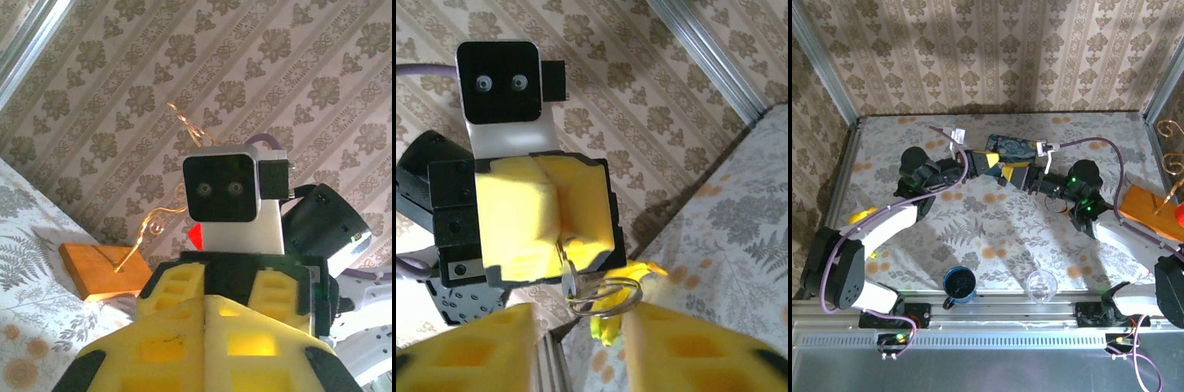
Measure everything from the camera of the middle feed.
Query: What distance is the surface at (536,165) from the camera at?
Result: approx. 13.1cm
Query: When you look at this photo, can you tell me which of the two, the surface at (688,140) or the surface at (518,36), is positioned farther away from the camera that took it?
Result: the surface at (688,140)
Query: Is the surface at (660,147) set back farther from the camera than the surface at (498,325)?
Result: yes
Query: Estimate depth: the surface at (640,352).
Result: approx. 7.0cm
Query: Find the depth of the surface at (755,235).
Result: approx. 49.8cm
